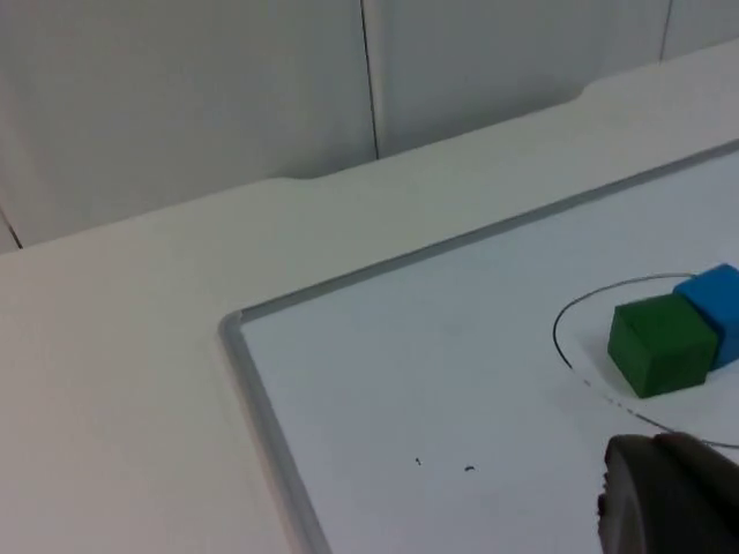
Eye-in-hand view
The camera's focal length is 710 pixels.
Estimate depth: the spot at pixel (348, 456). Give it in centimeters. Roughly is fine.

48 centimeters.

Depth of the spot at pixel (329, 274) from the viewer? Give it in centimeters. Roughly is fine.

63 centimeters.

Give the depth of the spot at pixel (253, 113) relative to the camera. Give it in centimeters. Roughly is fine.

73 centimeters.

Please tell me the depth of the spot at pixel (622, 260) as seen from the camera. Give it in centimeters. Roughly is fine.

61 centimeters.

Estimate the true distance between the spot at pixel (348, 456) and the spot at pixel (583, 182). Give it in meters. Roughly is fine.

0.38 meters.

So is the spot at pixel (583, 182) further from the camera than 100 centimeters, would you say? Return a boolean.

False

